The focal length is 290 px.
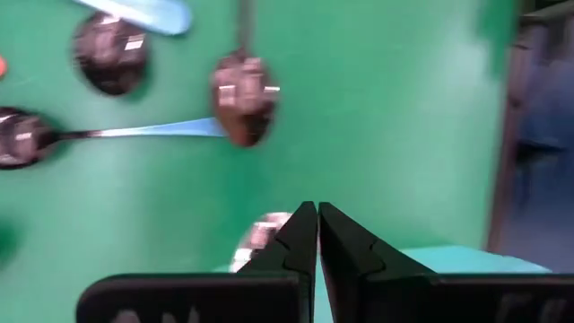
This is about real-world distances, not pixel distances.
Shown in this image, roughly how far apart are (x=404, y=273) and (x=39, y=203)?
195mm

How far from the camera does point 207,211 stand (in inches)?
7.52

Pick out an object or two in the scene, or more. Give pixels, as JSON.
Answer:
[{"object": "spoon bowl", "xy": [260, 235]}]

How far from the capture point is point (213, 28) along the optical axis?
186 millimetres

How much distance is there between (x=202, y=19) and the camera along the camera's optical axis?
18.4cm

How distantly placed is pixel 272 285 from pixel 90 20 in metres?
0.193

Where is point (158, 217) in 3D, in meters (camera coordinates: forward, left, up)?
(0.182, 0.083, -0.033)

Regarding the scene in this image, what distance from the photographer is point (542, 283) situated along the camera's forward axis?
0.035 m

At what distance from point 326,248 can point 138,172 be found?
0.137 metres

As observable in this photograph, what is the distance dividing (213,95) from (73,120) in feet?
0.264

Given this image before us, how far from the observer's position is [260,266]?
0.061 meters

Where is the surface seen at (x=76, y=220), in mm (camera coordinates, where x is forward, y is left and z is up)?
(168, 125, -33)

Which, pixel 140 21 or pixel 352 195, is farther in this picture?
pixel 352 195

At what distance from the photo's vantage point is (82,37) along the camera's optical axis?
15.6 centimetres

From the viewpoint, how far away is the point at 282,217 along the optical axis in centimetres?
20.6

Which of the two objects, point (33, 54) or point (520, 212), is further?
point (520, 212)

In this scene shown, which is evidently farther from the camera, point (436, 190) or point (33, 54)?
point (436, 190)

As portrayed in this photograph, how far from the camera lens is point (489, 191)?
27.1 centimetres
